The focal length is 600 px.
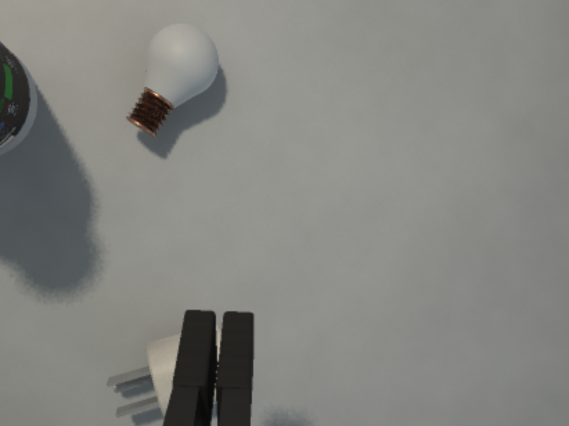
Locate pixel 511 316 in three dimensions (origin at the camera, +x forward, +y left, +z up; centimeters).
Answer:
(28.4, -10.6, -4.8)

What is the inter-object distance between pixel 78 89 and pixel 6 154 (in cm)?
3.8

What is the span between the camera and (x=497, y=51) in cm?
27.4

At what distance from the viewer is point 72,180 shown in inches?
9.32

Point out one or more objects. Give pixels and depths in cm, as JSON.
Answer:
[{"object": "bulb", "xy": [173, 73], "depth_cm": 21.8}]

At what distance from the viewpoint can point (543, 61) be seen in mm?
279

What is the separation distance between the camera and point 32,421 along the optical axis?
0.239 m

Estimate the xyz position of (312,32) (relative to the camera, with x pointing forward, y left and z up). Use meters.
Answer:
(0.255, -0.012, 0.077)

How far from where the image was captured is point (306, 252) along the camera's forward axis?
26.0 cm

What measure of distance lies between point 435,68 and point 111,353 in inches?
7.33

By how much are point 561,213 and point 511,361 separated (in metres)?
0.073

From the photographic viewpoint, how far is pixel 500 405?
0.286 metres

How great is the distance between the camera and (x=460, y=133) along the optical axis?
27.2 cm

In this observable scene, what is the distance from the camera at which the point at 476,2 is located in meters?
0.270
